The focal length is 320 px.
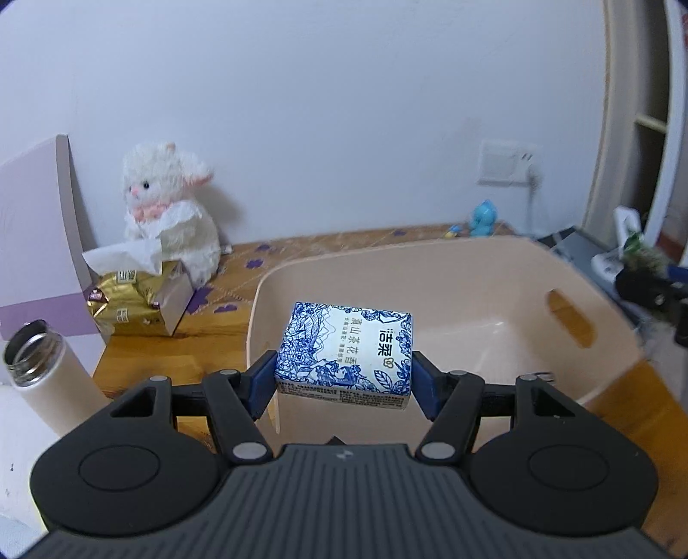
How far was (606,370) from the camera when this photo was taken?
20.5 centimetres

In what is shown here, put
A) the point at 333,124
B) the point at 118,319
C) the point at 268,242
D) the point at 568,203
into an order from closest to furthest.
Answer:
1. the point at 118,319
2. the point at 333,124
3. the point at 268,242
4. the point at 568,203

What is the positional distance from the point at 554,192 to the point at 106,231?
98.3cm

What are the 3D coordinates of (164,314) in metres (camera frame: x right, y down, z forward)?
(-0.226, 0.042, 0.357)

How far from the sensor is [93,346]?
0.48 m

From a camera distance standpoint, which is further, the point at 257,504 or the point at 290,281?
the point at 290,281

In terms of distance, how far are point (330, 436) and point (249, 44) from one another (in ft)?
1.75

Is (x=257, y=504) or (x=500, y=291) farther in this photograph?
(x=500, y=291)

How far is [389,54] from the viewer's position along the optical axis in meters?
0.43

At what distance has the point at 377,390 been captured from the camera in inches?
5.08

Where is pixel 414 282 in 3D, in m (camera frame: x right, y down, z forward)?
(0.071, 0.002, 0.323)

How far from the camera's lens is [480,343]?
0.35 m

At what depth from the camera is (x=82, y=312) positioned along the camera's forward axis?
0.45 meters

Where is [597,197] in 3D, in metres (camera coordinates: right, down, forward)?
(0.665, -0.221, 0.635)

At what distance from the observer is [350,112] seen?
47.9cm

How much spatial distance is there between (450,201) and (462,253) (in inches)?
12.85

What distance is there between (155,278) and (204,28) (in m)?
0.39

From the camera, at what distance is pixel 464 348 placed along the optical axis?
34.2 centimetres

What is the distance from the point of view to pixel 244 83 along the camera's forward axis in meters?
0.42

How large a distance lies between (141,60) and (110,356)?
0.46 meters

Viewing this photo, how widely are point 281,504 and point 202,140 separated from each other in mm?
541

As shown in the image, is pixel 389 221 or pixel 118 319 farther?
pixel 389 221

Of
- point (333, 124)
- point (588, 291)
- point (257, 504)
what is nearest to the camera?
point (257, 504)
